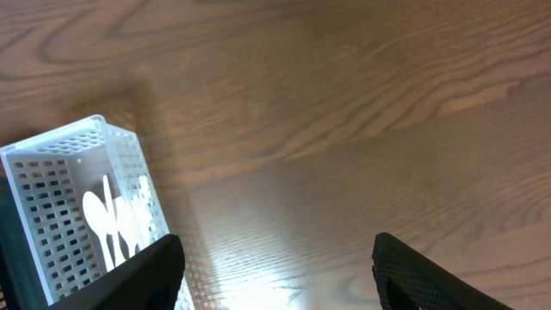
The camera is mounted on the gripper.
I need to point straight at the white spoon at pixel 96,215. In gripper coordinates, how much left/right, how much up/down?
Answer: Left by 24.2 cm, down by 16.3 cm
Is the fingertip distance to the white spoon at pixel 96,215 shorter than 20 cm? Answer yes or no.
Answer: No
